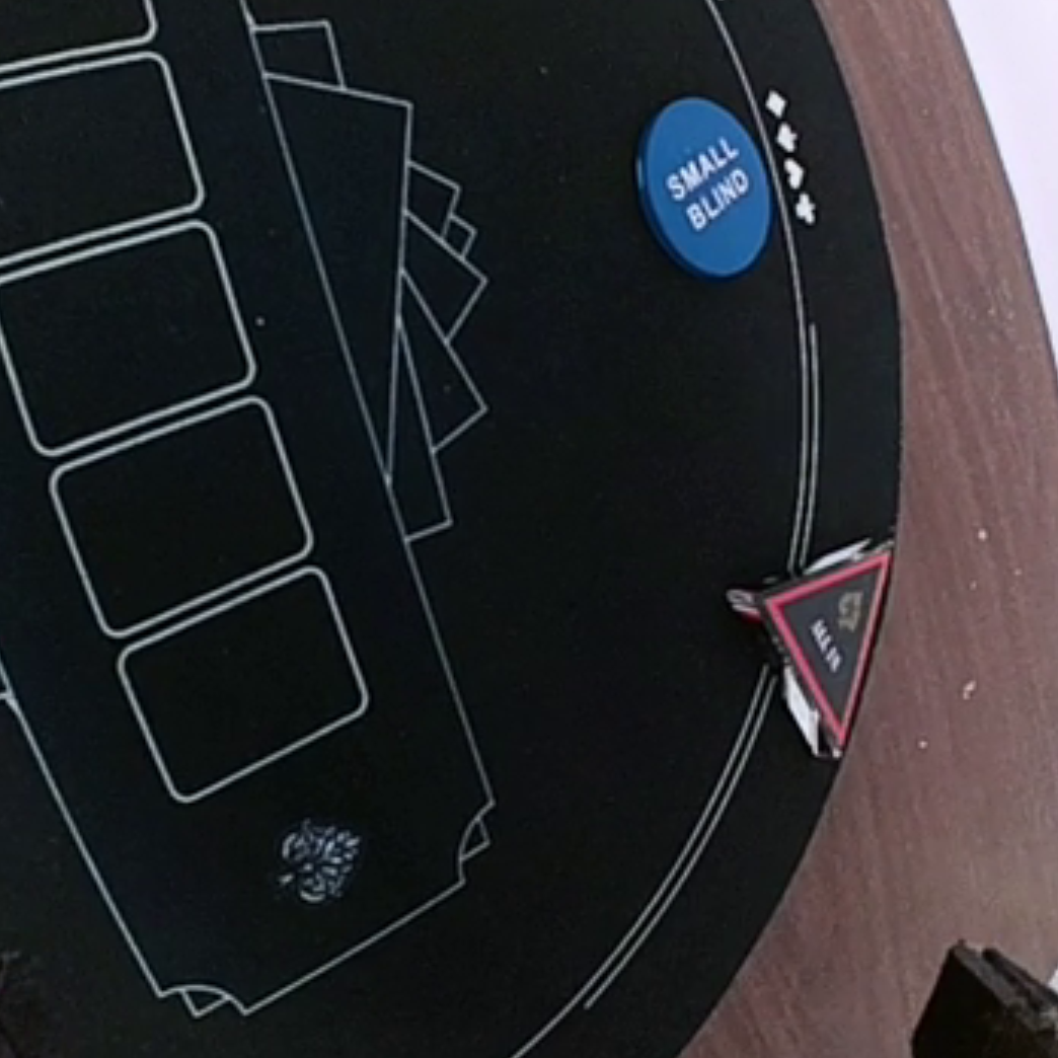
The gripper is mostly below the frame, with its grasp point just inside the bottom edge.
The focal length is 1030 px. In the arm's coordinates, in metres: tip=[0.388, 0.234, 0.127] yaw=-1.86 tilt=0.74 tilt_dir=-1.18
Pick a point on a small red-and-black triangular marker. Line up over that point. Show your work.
Small red-and-black triangular marker: pixel (822, 612)
Where the gripper would land: (154, 786)
Offset right in the image: about 0.185 m
Offset up in the image: about 0.021 m
Image right, in the arm's axes = (cos(yaw), sin(yaw)) = (cos(-1.86), sin(-1.86)) = (-0.285, -0.958)
Image up, in the arm's axes = (-sin(yaw), cos(yaw)) = (0.958, -0.285)
Move = offset right * image right + offset up * image up = 0.185 * (-0.285, -0.958) + 0.021 * (0.958, -0.285) = (-0.033, -0.183) m
Goal = tip + move = (0.388, 0.234) + (-0.033, -0.183) = (0.355, 0.051) m
Length of the move = sqrt((-0.033)^2 + (-0.183)^2) = 0.186 m
Lined up already (within 0.02 m)? 0.186 >= 0.02, so no
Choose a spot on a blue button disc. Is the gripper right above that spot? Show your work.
Blue button disc: pixel (700, 168)
Where the gripper would land: (154, 786)
Offset right in the image: about 0.143 m
Offset up in the image: about 0.141 m
Image right, in the arm's axes = (cos(yaw), sin(yaw)) = (cos(-1.86), sin(-1.86)) = (-0.285, -0.958)
Image up, in the arm's axes = (-sin(yaw), cos(yaw)) = (0.958, -0.285)
Move = offset right * image right + offset up * image up = 0.143 * (-0.285, -0.958) + 0.141 * (0.958, -0.285) = (0.094, -0.177) m
Goal = tip + move = (0.388, 0.234) + (0.094, -0.177) = (0.482, 0.057) m
Length of the move = sqrt(0.094^2 + (-0.177)^2) = 0.200 m
Lined up (within 0.02 m)? 0.200 >= 0.02, so no
